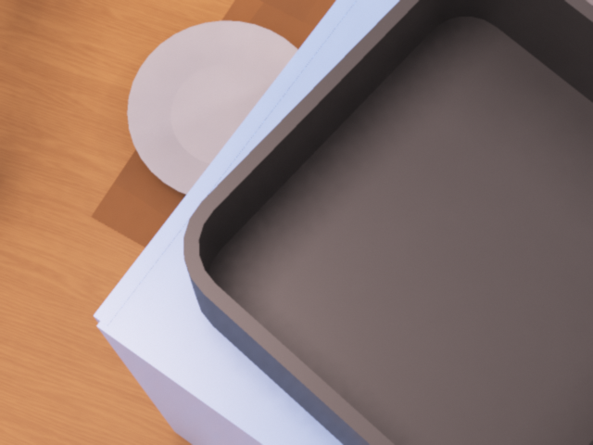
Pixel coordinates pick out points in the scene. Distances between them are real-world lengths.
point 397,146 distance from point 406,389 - 0.15 meters.
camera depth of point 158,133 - 1.19 meters.
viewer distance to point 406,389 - 0.63 meters.
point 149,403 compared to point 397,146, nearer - Point 397,146.
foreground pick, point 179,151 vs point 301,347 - Point 301,347.
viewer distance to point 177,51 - 1.22 meters.
